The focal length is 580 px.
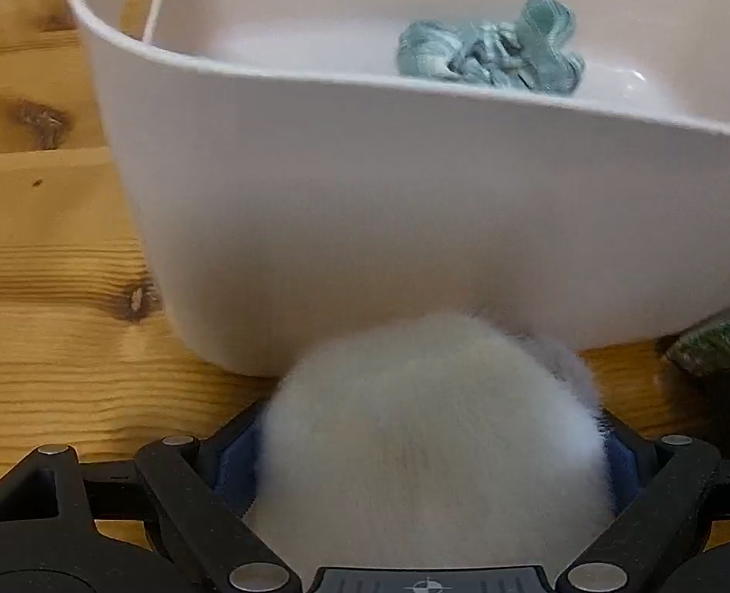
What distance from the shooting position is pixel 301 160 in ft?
0.284

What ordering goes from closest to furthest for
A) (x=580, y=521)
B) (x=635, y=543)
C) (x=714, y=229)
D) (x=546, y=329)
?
(x=635, y=543) → (x=580, y=521) → (x=714, y=229) → (x=546, y=329)

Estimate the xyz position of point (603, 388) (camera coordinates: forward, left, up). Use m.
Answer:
(0.191, -0.085, -0.033)

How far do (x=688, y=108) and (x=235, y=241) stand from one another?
0.294 metres

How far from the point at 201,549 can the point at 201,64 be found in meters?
0.064

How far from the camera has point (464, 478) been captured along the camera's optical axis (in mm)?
105

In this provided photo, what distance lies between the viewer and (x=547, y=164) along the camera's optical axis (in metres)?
0.088

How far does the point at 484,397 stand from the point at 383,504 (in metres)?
0.030

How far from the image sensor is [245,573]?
0.065 meters

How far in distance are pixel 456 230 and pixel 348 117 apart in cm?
3.4

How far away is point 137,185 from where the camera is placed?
0.101 meters

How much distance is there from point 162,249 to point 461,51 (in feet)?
0.618

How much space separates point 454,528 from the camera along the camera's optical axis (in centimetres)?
10.0

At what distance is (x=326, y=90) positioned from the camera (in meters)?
0.073

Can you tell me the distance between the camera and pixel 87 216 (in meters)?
0.198

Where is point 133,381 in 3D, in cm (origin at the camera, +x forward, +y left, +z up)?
(16.8, 7.3, -2.7)

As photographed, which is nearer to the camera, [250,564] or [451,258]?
[250,564]

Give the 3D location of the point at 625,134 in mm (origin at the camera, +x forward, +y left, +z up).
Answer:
(83, -41, 26)

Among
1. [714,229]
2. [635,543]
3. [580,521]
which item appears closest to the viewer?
[635,543]

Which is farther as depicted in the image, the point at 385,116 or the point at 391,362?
the point at 391,362

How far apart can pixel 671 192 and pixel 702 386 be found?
0.125m

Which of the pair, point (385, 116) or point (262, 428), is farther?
point (262, 428)

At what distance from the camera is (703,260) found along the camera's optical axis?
0.134 m
